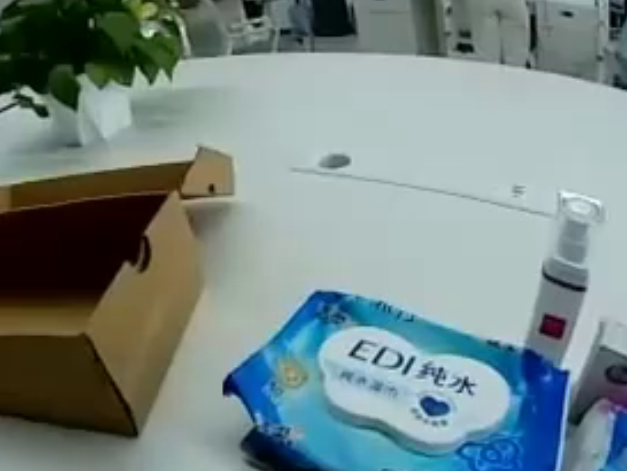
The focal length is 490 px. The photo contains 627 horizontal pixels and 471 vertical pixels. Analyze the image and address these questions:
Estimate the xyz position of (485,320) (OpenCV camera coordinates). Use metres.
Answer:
(0.128, 0.055, 0.334)

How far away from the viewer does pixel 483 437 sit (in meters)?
0.21

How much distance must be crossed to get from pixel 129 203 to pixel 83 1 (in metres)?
0.48

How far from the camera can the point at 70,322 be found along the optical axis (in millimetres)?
362

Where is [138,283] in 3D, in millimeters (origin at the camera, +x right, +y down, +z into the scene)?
(-107, 29, 284)

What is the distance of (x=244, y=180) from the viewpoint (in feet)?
1.81

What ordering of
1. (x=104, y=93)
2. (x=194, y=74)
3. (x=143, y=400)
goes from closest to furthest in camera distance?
(x=143, y=400) → (x=104, y=93) → (x=194, y=74)

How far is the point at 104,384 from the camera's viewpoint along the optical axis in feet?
0.81

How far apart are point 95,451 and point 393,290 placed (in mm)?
244

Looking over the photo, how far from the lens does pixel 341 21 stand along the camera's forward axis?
433.4 centimetres

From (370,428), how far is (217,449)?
9.8cm

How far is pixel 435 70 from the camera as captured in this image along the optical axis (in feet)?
2.96

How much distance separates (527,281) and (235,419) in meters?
0.25

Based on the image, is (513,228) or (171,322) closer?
(171,322)

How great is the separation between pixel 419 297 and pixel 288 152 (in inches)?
12.18

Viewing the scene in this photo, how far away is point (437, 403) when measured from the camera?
22.8 centimetres

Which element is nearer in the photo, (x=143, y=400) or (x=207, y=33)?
(x=143, y=400)

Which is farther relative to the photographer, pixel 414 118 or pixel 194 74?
pixel 194 74

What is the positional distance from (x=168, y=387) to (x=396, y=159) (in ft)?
1.24

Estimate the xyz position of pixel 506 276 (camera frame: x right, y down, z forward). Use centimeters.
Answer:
(15.9, 2.6, 37.3)

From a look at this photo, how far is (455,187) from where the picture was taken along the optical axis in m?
0.50

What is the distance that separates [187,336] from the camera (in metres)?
0.34

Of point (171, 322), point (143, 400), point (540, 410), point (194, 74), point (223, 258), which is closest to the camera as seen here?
point (540, 410)
